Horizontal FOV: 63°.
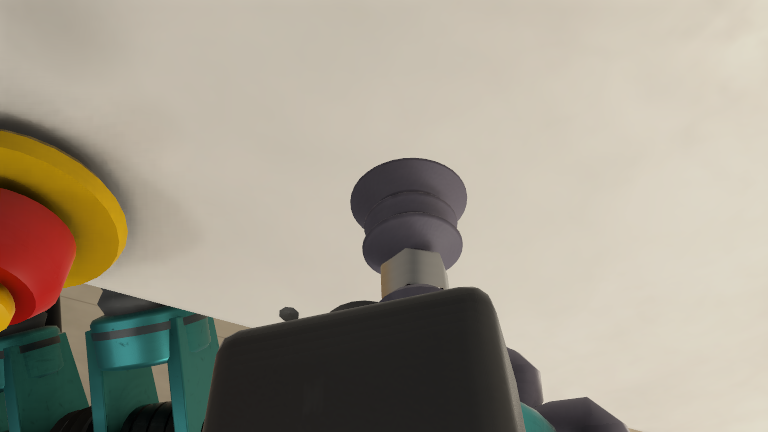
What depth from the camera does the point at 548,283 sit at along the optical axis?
316 mm

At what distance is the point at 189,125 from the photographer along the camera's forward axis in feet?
0.786

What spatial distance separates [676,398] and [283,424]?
1.347 feet

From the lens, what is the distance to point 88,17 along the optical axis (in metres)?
0.207

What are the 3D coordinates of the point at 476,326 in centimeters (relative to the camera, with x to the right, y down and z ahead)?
(0.9, 1.1, 6.3)

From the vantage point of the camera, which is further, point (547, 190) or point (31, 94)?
point (547, 190)

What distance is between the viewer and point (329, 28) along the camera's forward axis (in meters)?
0.212

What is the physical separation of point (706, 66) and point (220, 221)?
0.202 meters

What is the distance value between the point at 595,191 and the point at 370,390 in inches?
9.06

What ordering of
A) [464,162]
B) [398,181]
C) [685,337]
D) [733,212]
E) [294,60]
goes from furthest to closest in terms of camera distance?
[685,337] → [733,212] → [464,162] → [294,60] → [398,181]

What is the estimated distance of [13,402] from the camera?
2.084 feet

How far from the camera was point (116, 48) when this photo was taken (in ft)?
0.707

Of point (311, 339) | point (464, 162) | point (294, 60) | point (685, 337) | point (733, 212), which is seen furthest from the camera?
point (685, 337)

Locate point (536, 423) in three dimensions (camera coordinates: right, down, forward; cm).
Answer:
(2.1, 2.8, 8.6)

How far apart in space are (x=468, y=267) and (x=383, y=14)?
139mm

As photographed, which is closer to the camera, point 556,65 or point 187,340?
point 556,65

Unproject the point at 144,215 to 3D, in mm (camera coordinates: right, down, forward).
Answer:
(-104, 0, 274)

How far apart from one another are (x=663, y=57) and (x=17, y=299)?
0.822ft

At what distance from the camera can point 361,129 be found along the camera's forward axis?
24.3cm

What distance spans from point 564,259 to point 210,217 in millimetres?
166

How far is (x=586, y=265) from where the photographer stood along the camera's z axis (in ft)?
1.006

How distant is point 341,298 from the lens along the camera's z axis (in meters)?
0.321

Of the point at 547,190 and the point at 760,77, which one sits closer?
the point at 760,77
